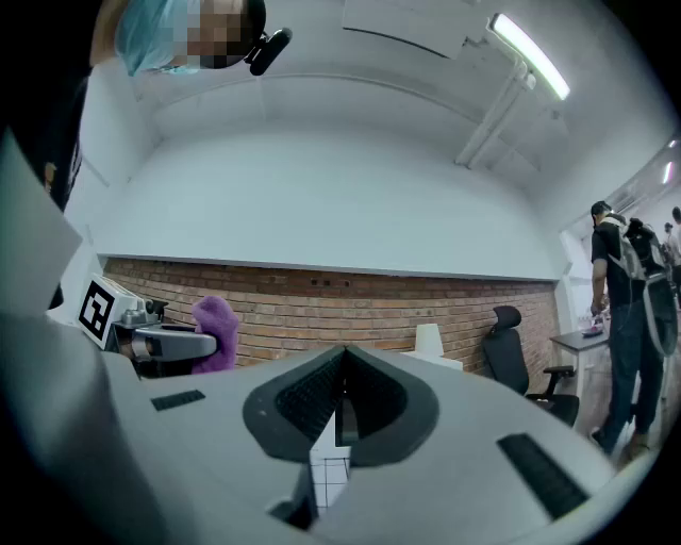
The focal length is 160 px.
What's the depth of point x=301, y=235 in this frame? Approximately 34 in.
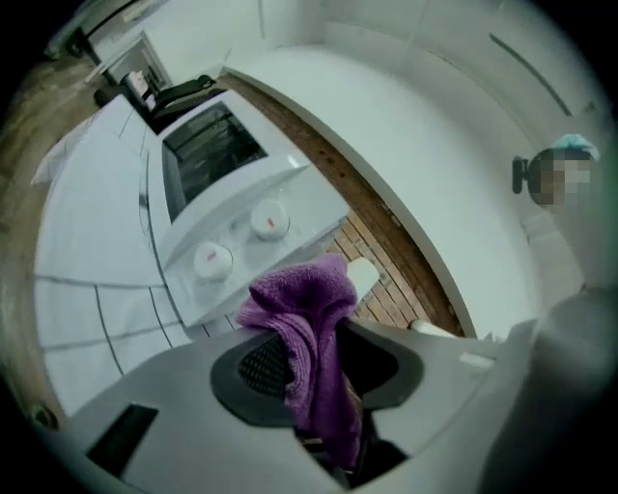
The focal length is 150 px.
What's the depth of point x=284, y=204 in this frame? Approximately 6 in.
